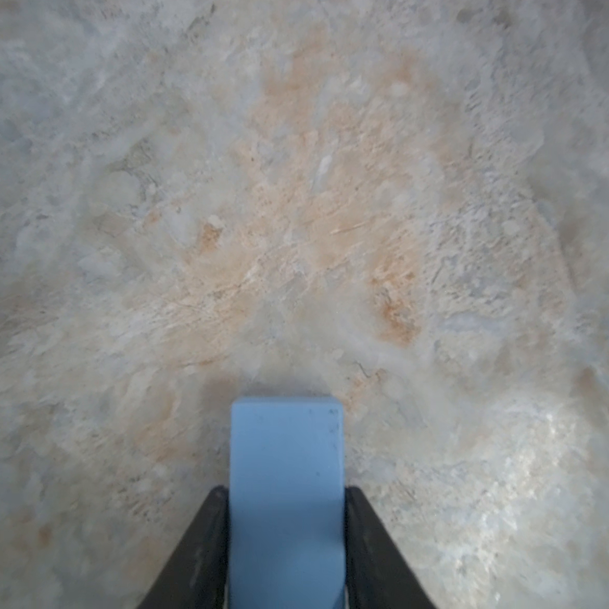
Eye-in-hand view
Query: Which way should you move, and how far in each direction, so you point directly at the blue block seen at (x=286, y=481)?
Result: 0.1 cm left, then 1.3 cm up.
